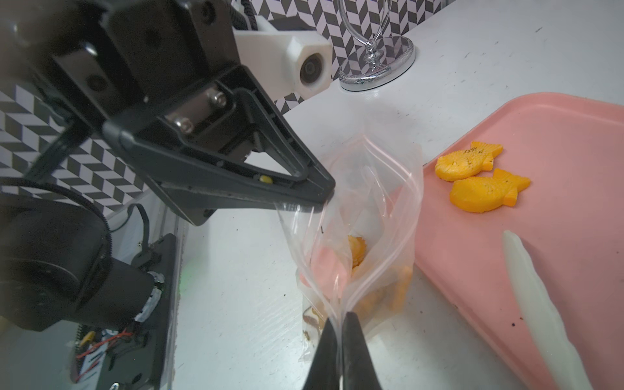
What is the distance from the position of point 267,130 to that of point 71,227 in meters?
0.232

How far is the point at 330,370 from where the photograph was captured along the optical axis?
65 mm

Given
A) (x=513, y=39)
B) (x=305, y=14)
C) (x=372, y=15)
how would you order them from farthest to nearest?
(x=372, y=15) > (x=305, y=14) > (x=513, y=39)

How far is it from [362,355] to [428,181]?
0.645ft

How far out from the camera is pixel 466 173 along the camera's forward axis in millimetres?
202

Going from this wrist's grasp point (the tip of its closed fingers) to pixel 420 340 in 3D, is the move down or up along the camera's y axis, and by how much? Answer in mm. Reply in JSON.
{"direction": "down", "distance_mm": 39}

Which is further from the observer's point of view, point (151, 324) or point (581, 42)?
point (581, 42)

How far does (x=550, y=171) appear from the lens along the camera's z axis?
190 mm

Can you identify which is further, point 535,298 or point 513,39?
point 513,39

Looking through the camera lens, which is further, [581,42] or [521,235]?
[581,42]

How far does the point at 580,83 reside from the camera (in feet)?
0.780

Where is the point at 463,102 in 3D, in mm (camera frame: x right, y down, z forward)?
(181, -120, 284)

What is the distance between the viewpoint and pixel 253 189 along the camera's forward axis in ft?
0.323

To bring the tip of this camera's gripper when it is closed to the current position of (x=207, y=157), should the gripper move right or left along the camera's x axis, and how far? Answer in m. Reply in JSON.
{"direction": "left", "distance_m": 0.056}

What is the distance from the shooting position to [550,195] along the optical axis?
178 millimetres

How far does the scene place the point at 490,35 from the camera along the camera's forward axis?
36.1cm

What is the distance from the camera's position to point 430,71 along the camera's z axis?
359 mm

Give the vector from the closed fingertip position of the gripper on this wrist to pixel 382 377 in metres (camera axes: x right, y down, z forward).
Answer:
(0.035, 0.060, 0.054)

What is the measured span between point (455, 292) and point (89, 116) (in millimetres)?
227

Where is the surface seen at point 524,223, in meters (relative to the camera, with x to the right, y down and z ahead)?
(0.158, 0.015, 0.172)

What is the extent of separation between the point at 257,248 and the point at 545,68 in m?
0.407

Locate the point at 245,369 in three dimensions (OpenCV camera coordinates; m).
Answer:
(-0.066, 0.130, 0.182)

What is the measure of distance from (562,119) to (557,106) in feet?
0.061

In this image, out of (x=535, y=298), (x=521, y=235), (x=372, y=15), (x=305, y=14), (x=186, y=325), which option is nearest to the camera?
(x=535, y=298)

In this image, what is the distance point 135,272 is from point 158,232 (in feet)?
0.343

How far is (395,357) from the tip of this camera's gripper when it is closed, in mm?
88

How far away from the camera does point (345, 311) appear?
95 millimetres
